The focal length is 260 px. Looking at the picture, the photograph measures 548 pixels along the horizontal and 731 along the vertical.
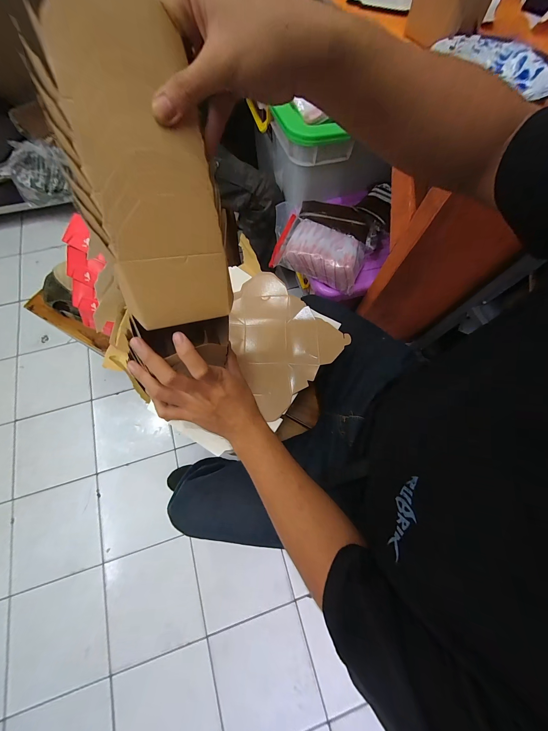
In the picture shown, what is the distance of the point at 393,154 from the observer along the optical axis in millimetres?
279

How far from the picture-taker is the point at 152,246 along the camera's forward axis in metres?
0.24

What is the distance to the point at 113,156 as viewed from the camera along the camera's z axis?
20.3 cm

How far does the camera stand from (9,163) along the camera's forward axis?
1.13m

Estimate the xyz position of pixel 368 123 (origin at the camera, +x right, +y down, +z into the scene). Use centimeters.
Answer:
(9.3, -23.9, 25.4)

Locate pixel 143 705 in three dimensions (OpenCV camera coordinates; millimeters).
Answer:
(-380, 989, 747)

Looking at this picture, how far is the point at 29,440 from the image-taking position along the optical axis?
0.98 meters

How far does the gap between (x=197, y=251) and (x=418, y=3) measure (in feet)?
2.31

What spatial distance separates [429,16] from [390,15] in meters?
0.08

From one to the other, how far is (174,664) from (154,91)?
4.467ft

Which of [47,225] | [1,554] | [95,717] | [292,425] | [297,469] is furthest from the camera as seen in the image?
[47,225]

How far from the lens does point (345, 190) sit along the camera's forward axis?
2.543 ft

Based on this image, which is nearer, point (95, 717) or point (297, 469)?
point (297, 469)

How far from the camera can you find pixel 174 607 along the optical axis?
0.83 meters

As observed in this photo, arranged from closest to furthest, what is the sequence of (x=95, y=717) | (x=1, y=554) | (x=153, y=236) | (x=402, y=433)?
1. (x=153, y=236)
2. (x=402, y=433)
3. (x=95, y=717)
4. (x=1, y=554)

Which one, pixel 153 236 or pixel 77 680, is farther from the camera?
pixel 77 680

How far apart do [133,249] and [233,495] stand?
45.8 centimetres

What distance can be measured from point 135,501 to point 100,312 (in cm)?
75.4

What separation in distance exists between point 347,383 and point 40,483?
112.7 cm

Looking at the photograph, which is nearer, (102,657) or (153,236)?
(153,236)

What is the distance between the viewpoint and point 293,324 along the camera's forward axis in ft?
1.70

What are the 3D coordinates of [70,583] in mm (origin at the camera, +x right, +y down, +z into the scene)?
(-654, 701, 824)

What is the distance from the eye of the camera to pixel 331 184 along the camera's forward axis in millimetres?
753
